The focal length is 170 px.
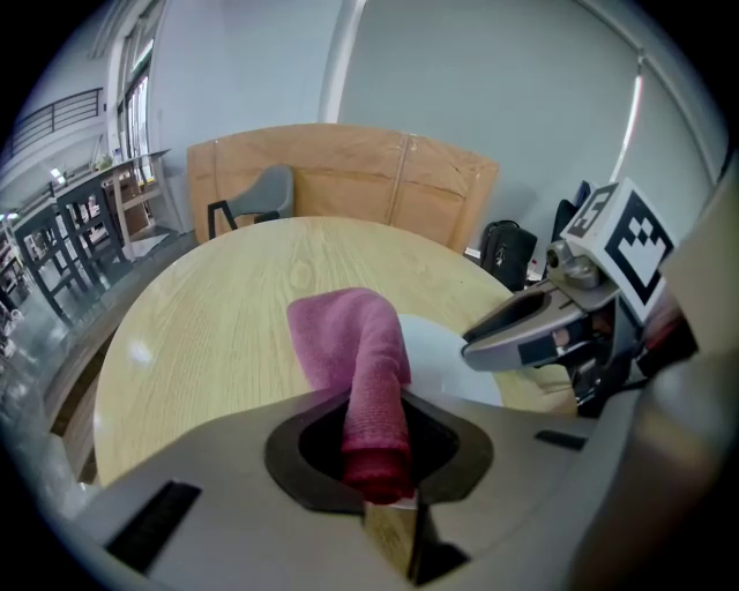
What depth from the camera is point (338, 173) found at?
73.4 centimetres

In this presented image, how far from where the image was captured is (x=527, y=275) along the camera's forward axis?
0.896 meters

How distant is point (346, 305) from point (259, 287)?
0.122 meters

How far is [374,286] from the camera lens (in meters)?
0.225

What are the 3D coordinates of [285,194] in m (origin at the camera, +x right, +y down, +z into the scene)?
(-0.433, -0.508, 0.750)

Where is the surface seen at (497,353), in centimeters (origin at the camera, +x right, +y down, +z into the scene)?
(10.3, 4.8, 12.1)

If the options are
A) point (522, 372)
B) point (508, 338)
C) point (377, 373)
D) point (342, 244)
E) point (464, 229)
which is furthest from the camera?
point (464, 229)

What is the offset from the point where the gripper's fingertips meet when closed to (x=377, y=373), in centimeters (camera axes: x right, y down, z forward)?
(-0.5, -1.0, -1.9)

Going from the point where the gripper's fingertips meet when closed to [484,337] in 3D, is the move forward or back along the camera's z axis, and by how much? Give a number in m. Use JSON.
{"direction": "forward", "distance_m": 0.029}

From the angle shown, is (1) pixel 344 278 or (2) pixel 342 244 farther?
(2) pixel 342 244

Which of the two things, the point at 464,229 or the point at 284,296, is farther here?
the point at 464,229

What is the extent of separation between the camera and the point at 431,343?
168 mm

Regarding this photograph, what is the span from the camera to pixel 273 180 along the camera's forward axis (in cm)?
76.9

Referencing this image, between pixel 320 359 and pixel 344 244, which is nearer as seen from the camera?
pixel 320 359

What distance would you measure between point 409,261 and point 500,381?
0.225 m

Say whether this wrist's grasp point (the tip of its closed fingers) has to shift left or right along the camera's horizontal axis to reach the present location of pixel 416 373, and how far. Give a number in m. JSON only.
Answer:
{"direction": "right", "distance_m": 0.031}

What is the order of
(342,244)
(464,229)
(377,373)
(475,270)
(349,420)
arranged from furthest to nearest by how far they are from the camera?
(464,229), (475,270), (342,244), (377,373), (349,420)

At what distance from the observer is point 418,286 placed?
0.246 meters

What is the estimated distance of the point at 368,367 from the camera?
95mm

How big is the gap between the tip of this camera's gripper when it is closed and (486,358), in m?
0.094

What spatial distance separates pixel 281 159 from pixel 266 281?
96.4 centimetres

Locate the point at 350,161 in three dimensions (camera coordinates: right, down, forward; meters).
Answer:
(-0.100, -0.626, 0.687)

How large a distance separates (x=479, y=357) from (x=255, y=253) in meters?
0.307

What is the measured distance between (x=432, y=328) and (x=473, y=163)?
0.814m

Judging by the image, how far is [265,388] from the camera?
0.358 feet

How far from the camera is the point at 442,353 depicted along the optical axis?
0.161 meters

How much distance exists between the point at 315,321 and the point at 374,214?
813 mm
